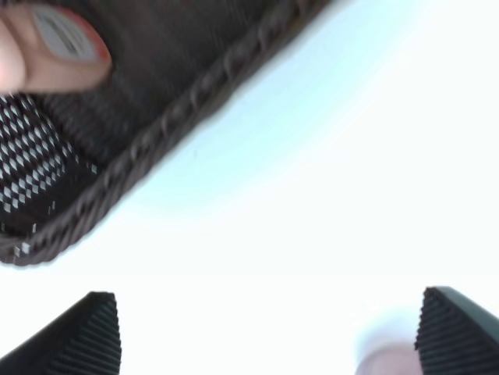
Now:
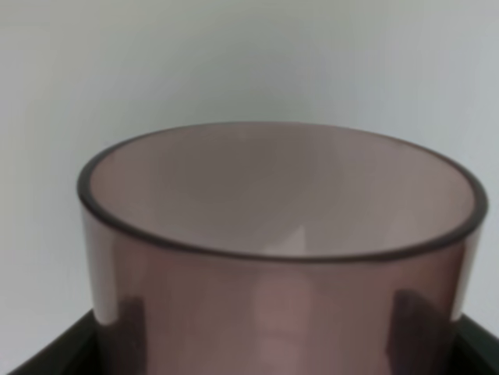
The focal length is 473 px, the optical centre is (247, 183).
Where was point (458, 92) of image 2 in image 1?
out of view
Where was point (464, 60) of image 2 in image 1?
out of view
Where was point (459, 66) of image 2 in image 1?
out of view
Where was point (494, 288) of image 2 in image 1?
out of view
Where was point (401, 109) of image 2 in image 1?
out of view
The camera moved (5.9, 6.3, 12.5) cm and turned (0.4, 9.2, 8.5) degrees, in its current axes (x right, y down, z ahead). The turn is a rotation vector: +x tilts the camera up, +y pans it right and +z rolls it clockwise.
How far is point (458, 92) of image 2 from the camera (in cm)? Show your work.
Match in image 1: out of view, so can't triangulate
Estimated depth: about 15.6 cm
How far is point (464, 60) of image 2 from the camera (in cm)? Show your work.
Match in image 1: out of view, so can't triangulate
Estimated depth: about 15.4 cm
